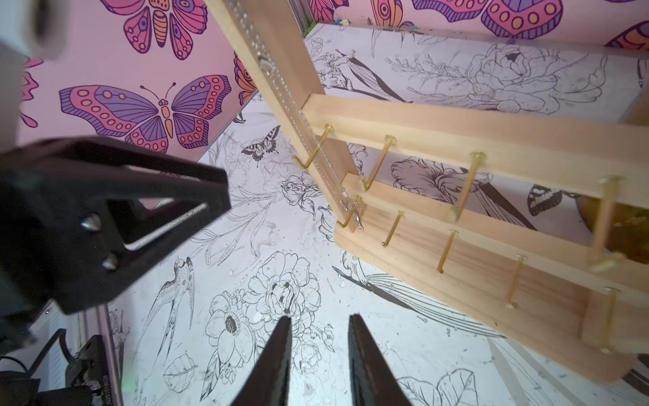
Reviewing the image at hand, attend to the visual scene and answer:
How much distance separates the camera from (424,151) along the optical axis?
115mm

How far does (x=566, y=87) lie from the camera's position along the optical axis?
26.3 cm

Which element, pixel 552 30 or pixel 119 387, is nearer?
pixel 552 30

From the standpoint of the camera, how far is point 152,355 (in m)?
0.33

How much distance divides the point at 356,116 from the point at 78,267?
15.5cm

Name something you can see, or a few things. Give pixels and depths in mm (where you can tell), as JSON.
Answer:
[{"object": "lowest hook", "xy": [348, 221]}, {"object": "stand", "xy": [457, 127], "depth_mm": 99}]

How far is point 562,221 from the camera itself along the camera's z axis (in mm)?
213

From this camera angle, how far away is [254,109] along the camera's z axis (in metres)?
0.50

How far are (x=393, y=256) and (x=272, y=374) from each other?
0.675ft

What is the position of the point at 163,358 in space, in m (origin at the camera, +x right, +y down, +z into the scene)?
(-0.222, 0.212, 0.325)

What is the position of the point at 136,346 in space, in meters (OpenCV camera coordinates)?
(-0.284, 0.214, 0.355)

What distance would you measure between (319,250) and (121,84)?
476mm

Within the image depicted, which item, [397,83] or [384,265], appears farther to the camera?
[397,83]

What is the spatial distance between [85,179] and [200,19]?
0.51 meters

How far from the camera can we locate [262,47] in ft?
0.37

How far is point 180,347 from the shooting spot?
322 millimetres

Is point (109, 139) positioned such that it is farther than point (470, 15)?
No

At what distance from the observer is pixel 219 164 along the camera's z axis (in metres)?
0.47
